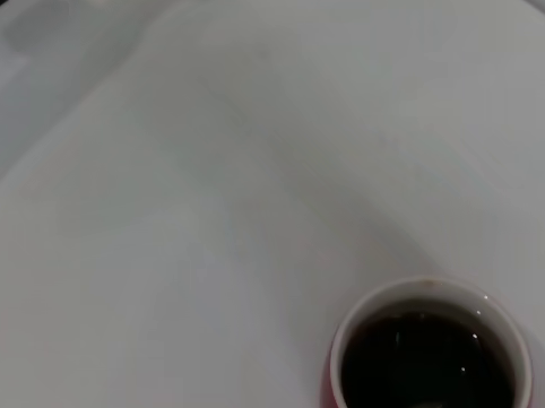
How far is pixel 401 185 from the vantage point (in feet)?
1.343

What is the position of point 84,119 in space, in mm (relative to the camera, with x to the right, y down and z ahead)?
(-125, -57, 462)

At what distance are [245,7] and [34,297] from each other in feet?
0.818

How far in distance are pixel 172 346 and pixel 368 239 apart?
124 millimetres

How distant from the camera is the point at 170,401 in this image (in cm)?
36.1

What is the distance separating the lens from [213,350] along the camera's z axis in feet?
1.219

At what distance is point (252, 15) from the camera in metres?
0.495

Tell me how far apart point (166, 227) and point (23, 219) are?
0.293 feet

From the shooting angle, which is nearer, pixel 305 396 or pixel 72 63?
pixel 305 396

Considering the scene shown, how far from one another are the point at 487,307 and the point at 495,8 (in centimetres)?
25.2

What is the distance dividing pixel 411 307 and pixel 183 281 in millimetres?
134

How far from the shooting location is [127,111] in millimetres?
462

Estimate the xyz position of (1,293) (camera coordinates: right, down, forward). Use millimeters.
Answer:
(-154, 51, 404)

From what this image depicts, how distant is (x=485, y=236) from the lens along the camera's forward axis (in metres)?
0.386

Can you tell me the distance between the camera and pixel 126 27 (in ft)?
1.648

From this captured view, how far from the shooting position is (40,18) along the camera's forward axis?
0.516m

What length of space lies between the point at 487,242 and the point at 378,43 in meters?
0.165

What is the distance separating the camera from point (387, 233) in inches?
15.54

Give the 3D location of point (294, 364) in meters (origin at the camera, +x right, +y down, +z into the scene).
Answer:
(0.012, 0.084, 0.362)
